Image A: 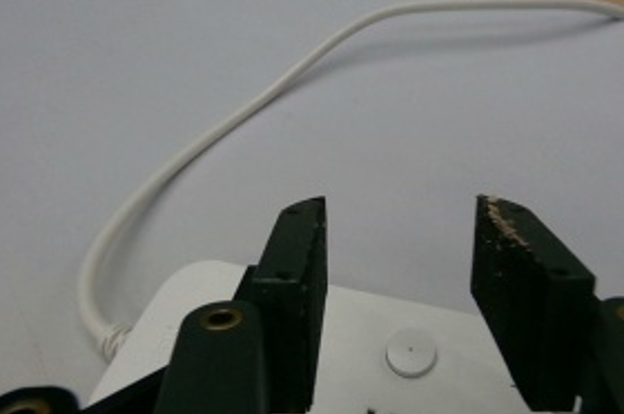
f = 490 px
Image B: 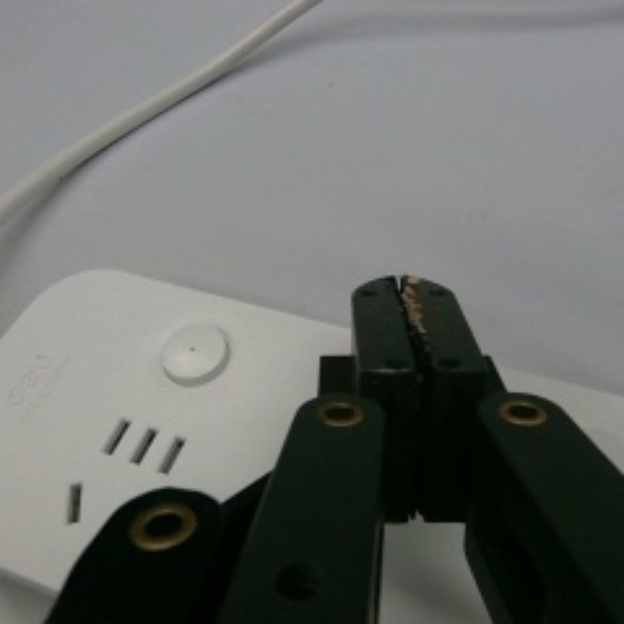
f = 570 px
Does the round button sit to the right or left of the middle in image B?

left

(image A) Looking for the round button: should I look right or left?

right

